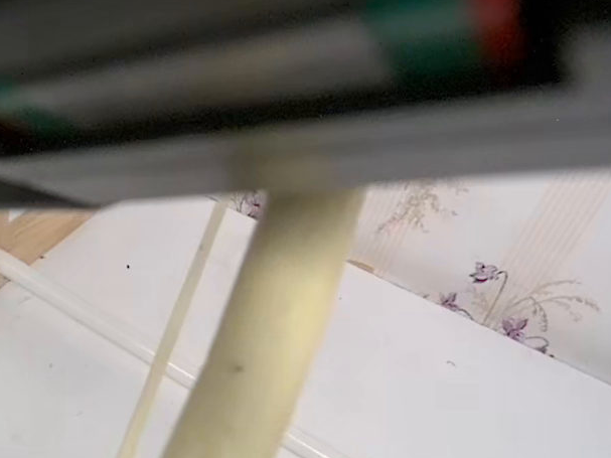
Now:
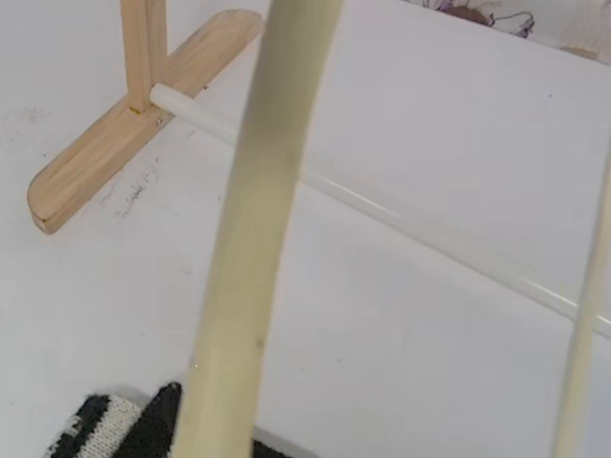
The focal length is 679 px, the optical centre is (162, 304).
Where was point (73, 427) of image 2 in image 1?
out of view
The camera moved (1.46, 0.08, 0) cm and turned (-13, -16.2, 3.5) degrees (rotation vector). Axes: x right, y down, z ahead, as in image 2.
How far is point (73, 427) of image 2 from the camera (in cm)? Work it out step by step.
In image 1: out of view, so can't triangulate
Depth ≈ 31.7 cm
